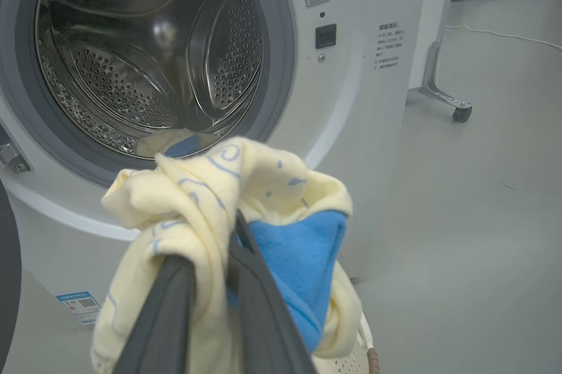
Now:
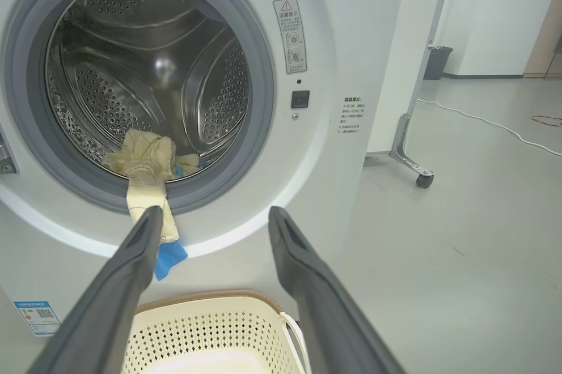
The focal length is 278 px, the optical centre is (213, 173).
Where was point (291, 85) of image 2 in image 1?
[314, 21]
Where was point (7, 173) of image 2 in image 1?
[21, 171]
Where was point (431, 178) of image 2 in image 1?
[469, 110]
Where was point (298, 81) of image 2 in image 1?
[321, 15]
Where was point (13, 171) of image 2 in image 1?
[27, 169]
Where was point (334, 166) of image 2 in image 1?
[372, 110]
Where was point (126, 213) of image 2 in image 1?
hidden
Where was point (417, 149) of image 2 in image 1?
[449, 81]
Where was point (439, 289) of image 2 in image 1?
[492, 228]
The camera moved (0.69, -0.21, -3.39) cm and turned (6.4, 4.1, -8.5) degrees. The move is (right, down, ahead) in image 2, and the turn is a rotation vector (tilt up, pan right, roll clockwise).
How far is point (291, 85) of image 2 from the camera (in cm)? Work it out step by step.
Same point in image 1: (314, 21)
Lens distortion: small
Without the rotation = (314, 21) rotated by (-6.4, -4.1, 8.5) degrees = (305, 76)
Disparity in x = 305 − 291 = 14 px
Pixels from centre = 305 − 213 = 92 px
Depth = (focal length × move right − pixels from centre × move ahead) ÷ disparity = (278 × 0.69 − 92 × (-3.39)) ÷ 14 = (191.82 − (-311.88)) ÷ 14 = 503.7 ÷ 14 = 36.0 cm
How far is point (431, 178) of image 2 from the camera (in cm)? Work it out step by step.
Same point in image 1: (469, 110)
Lens distortion: too large to triangulate
Estimated depth ≈ 104.7 cm
